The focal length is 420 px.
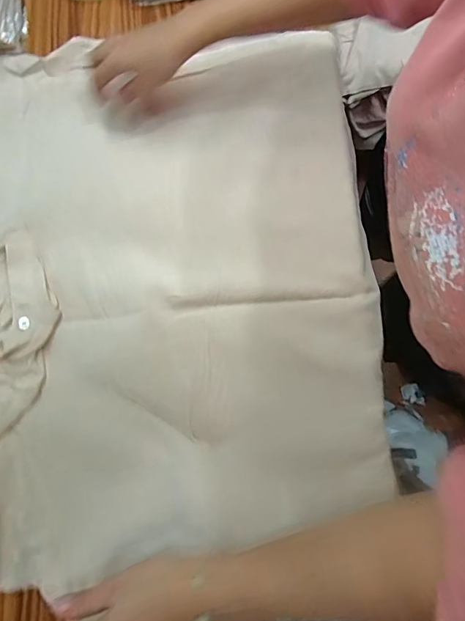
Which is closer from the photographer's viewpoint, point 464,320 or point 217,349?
point 464,320

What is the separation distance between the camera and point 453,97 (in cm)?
22.3

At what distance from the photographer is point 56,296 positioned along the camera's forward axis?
0.492 metres

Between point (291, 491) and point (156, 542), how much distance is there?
0.465 ft

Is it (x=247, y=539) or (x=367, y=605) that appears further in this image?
(x=247, y=539)

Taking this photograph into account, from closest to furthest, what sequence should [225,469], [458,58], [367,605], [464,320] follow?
[458,58], [464,320], [367,605], [225,469]

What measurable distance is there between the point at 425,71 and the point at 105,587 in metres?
0.461

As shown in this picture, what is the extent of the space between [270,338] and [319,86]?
323mm

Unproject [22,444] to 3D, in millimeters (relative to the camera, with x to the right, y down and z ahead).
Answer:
(-216, 126, 478)

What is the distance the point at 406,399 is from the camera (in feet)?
4.360

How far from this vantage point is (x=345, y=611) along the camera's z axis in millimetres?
349

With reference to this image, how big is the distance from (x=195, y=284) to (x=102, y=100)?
248mm

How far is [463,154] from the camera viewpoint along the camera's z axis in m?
0.237

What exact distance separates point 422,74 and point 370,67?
61.4 centimetres

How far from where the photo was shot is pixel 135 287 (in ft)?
1.603

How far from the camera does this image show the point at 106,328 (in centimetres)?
48.4

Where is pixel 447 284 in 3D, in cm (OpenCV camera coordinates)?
(13.4, -2.0, 26.0)

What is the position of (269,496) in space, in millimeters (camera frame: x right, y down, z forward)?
(38, 176, 474)

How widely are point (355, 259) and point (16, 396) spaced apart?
402 mm

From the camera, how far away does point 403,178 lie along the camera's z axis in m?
0.290

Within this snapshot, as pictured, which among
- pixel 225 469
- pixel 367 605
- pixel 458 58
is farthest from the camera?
pixel 225 469

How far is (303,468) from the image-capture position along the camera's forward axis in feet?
1.556

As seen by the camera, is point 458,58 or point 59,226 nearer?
point 458,58
